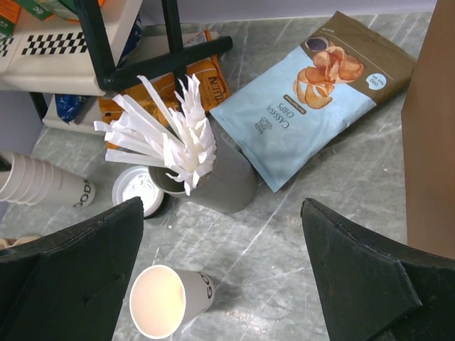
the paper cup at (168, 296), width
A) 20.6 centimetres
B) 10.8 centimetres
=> B
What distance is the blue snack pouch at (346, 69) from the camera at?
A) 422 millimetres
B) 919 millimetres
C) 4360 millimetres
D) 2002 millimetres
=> A
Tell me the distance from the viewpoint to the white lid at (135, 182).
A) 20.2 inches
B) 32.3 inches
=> A
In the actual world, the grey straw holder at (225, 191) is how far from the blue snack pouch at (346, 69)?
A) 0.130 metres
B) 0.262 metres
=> B
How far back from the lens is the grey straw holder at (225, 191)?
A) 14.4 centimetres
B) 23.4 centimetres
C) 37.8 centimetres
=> C
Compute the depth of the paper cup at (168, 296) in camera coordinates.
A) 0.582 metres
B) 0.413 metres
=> B
